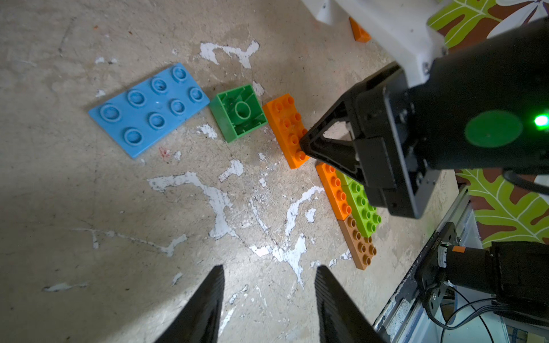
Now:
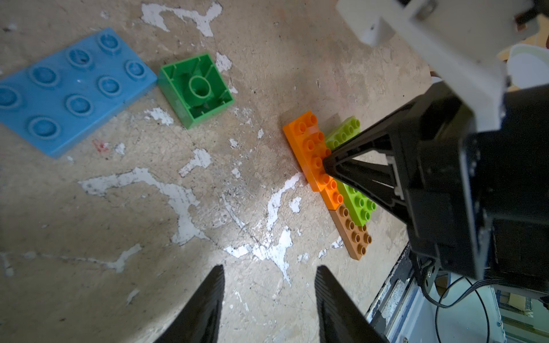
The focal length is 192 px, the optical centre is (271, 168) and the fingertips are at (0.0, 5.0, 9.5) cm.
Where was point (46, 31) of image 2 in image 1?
[135, 64]
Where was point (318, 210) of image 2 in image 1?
[330, 222]
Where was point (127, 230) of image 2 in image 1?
[177, 222]
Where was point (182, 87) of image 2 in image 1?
[227, 109]
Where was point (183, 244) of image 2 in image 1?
[218, 239]
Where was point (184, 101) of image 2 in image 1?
[230, 120]
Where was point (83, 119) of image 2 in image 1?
[158, 131]
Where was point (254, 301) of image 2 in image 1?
[272, 298]
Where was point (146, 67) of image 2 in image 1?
[203, 93]
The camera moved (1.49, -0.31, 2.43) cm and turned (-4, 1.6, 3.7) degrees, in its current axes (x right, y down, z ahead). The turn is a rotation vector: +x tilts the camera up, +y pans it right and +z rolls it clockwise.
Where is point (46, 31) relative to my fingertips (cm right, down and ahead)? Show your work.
Match in image 1: (135, 64)
Lens distortion: small
With the camera's turn undone = (135, 64) rotated by (4, -1.6, -3.7) degrees = (114, 53)
Shift in x = 114 - 46 = 68 px
Pixels from centre = 114 - 271 = -157 px
Depth = (focal length * move right - pixels from centre * move ahead) / shift = (192 * 1.49 - (-157) * 2.43) / 68 = (286.08 - (-381.51)) / 68 = 667.59 / 68 = 9.8 cm
Right of the camera: about -11.6 cm
Down from the camera: about -6.6 cm
From the fingertips = (right, down, depth) - fingertips = (-11.6, -6.6, 9.8) - (0.0, 5.0, 9.5) = (-11.6, -11.6, 0.3) cm
Would closing now pinch that exact spot? no
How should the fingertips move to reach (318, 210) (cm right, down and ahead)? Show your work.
Match in image 1: (330, 222)
Lens distortion: small
With the camera's turn undone = (330, 222) rotated by (4, -1.6, -3.7) degrees = (326, 204)
Shift in x = 326 - 318 = 8 px, too small to triangulate
Depth: about 19.5 cm
Right of the camera: about 4.8 cm
Down from the camera: about 4.0 cm
From the fingertips = (right, down, depth) - fingertips = (4.8, 4.0, 19.5) - (0.0, 5.0, 9.5) = (4.8, -1.0, 10.0) cm
Would closing now pinch that exact spot? no
